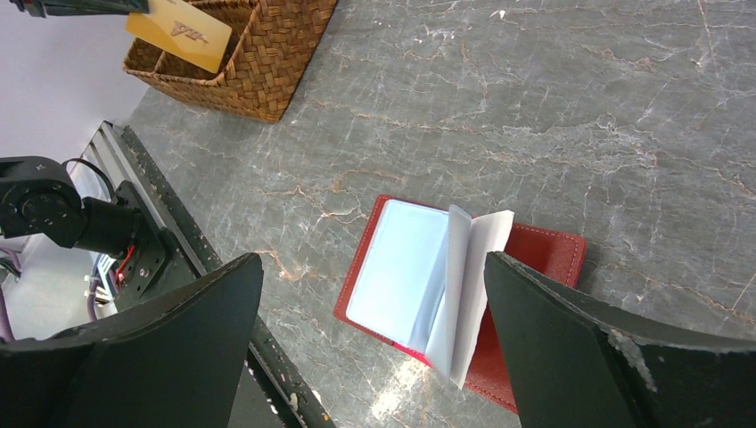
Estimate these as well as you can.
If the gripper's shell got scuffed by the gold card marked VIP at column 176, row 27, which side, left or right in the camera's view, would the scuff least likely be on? Right.
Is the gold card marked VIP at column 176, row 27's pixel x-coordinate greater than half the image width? No.
